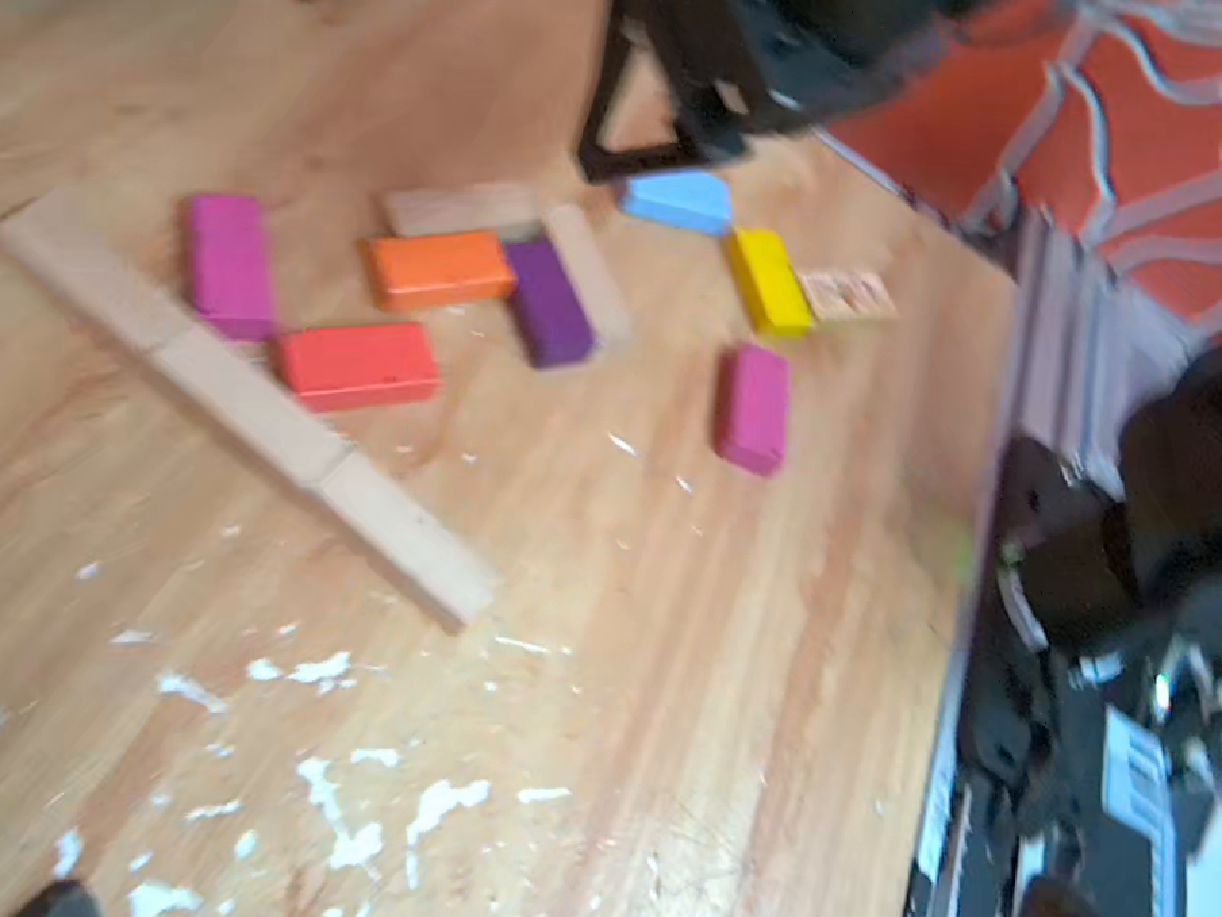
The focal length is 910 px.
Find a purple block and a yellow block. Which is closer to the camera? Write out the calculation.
Purple block: at (553, 319), depth: about 42.2 cm
Yellow block: at (760, 263), depth: about 49.6 cm
Compare the depths: 42.2 < 49.6
Closer: purple block
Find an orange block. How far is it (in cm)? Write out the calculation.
Location: (445, 269)
Edges: (375, 276), (507, 265)
Size in the image = sqrt((507 - 375)^2 + (276 - 265)^2) = 132 px
True size: about 6.1 cm
Distance = focal length * true size / size in the image = 910 * 6.1 / 132 = 42.1 cm
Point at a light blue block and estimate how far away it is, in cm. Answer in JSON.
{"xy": [696, 207], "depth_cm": 50.3}
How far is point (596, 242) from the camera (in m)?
0.477
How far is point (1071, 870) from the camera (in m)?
0.396
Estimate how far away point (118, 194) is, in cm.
38.4
